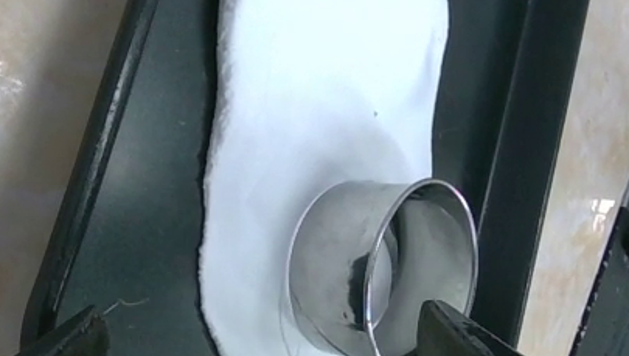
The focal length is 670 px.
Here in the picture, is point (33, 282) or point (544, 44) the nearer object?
point (33, 282)

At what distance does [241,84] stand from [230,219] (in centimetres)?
4.3

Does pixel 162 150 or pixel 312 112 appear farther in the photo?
pixel 312 112

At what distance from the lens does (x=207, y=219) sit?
8.25 inches

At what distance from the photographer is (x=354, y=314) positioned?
8.93 inches

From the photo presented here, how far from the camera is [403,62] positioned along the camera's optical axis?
275 millimetres

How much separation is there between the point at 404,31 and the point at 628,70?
0.285m

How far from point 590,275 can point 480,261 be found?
0.151 m

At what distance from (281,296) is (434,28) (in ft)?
0.433

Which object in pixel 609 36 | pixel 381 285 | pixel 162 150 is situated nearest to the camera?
pixel 162 150

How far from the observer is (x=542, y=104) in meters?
0.357

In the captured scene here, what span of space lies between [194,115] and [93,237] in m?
0.050

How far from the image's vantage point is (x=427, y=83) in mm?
289

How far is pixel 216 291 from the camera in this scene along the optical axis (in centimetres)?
21.3

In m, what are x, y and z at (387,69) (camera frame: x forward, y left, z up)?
(0.267, -0.028, 0.042)

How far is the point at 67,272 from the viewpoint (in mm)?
169

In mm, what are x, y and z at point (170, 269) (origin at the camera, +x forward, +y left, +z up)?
(201, 44, -28)

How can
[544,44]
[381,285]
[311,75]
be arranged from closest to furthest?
1. [311,75]
2. [381,285]
3. [544,44]

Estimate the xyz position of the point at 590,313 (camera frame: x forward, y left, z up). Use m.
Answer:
(0.454, -0.183, -0.091)

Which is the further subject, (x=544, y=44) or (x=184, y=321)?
(x=544, y=44)

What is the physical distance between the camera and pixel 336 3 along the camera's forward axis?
24.1cm

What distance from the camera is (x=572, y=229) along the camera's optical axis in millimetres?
429

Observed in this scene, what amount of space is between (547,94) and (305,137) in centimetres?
17.3
